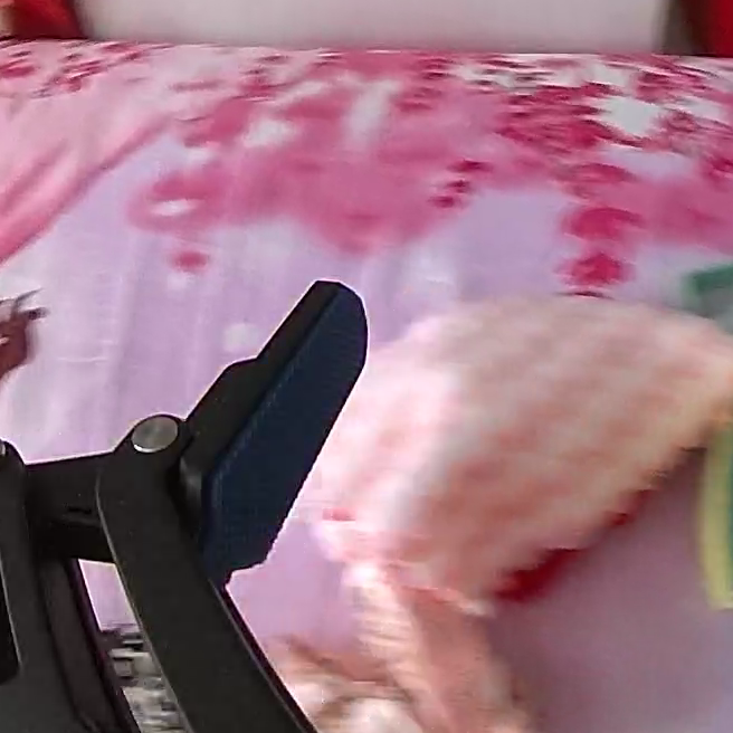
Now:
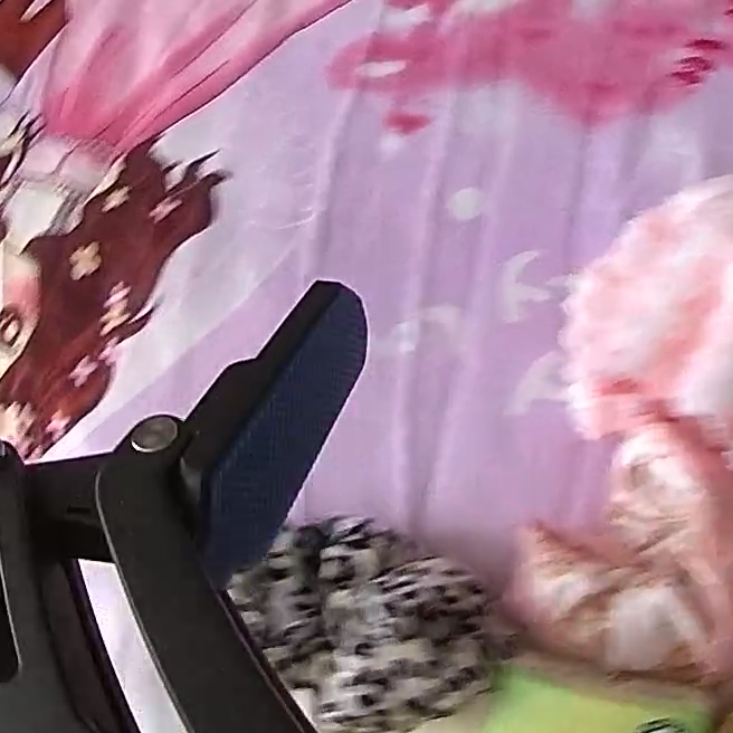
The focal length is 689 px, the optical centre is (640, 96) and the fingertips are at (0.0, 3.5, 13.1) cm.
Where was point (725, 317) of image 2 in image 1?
[407, 452]
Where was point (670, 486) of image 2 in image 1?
[387, 608]
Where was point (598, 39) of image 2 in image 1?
[365, 169]
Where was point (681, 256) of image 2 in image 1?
[387, 390]
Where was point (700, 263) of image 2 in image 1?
[400, 397]
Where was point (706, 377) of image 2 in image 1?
[390, 508]
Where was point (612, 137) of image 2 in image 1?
[371, 267]
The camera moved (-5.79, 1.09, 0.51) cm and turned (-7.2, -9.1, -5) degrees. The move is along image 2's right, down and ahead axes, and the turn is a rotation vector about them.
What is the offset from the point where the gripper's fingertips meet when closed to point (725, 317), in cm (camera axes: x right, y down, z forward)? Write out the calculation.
Same point in image 1: (407, 452)
Lens distortion: too large to triangulate
Estimated depth ~ 15.4 cm
Right of the camera ~ 2.0 cm
Down from the camera ~ 5.2 cm
Offset = (right, down, depth) - fingertips = (2.0, 5.2, 15.4) - (0.0, 3.5, 13.1) = (2.0, 1.7, 2.3) cm
Between the fingers? no
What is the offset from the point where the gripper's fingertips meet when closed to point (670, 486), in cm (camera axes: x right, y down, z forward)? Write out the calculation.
Same point in image 1: (387, 608)
Lens distortion: too large to triangulate
Estimated depth ~ 14.3 cm
Right of the camera ~ 0.7 cm
Down from the camera ~ 9.2 cm
Offset = (right, down, depth) - fingertips = (0.7, 9.2, 14.3) - (0.0, 3.5, 13.1) = (0.7, 5.7, 1.2) cm
Between the fingers? no
